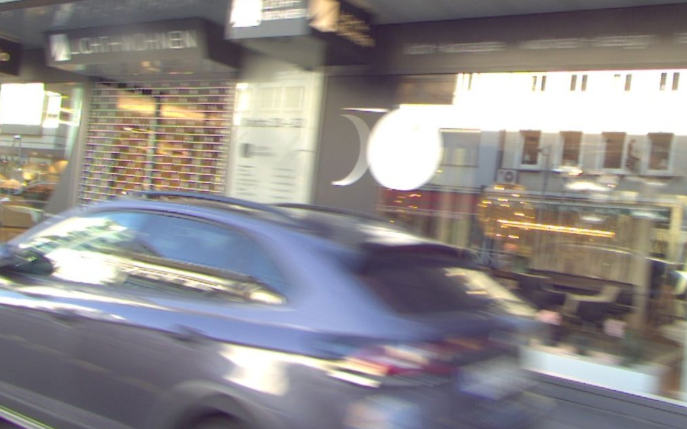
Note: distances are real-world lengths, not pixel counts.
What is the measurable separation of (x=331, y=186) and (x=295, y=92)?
48.9 inches

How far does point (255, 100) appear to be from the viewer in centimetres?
851

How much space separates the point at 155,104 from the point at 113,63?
2.27m

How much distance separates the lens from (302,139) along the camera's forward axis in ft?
26.1

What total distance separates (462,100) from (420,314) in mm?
6302

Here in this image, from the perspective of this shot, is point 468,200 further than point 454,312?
Yes

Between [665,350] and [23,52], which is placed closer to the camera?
[665,350]

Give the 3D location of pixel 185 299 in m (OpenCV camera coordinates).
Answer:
(-0.70, 0.37, 3.10)

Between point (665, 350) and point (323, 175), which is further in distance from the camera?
point (665, 350)

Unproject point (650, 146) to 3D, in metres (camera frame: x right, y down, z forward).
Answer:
(4.74, -1.03, 9.81)

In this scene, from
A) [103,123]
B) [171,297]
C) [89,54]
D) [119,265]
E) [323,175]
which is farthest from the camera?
[103,123]

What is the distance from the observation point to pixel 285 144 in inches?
320

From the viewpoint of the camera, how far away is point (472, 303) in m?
2.81

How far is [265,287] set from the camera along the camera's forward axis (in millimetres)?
2923

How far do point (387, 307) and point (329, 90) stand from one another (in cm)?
542

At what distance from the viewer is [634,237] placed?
1126cm

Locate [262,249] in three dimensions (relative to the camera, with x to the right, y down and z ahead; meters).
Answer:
(-0.34, 0.15, 2.96)

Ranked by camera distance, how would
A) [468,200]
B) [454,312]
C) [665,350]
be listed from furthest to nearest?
[468,200] > [665,350] > [454,312]

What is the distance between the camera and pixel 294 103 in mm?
8086

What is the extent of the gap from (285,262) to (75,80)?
30.7 ft

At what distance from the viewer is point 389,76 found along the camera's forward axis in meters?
7.26

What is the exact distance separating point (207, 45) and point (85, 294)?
215 inches

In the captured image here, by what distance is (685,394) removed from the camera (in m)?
6.18
